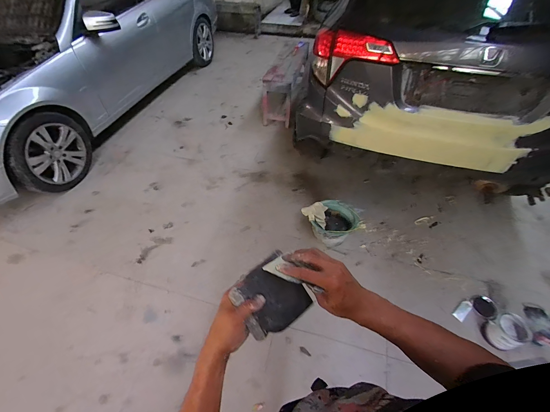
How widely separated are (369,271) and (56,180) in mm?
2250

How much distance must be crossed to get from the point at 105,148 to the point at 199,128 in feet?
2.794

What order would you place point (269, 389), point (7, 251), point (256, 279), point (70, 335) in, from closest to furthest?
point (256, 279)
point (269, 389)
point (70, 335)
point (7, 251)

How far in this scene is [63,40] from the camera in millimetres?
1867

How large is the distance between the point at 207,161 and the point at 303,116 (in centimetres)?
103.1

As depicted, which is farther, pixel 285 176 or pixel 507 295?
pixel 285 176

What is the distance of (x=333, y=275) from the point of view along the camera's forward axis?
392mm

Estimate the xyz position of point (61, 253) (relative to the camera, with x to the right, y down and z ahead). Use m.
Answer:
(-1.319, 0.291, 1.626)

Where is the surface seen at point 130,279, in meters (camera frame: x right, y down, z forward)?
(-0.875, 0.442, 1.592)

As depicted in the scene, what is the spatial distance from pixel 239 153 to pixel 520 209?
7.111ft

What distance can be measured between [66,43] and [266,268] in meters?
2.445

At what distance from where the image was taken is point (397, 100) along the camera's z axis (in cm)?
123.3

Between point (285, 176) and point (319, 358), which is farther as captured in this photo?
point (285, 176)

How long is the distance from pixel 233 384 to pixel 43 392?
0.877 metres

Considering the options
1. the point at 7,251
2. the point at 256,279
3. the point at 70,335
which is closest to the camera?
the point at 256,279

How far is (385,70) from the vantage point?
3.864ft

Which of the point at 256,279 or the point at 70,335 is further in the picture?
the point at 70,335

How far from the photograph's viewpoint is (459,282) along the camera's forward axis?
1530 millimetres

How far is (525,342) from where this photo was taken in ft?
4.019

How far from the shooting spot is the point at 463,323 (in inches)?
55.13

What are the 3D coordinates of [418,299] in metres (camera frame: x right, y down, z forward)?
(0.806, 0.526, 1.482)

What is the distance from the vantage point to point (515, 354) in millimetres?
1256

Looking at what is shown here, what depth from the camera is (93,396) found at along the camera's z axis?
120.5 centimetres
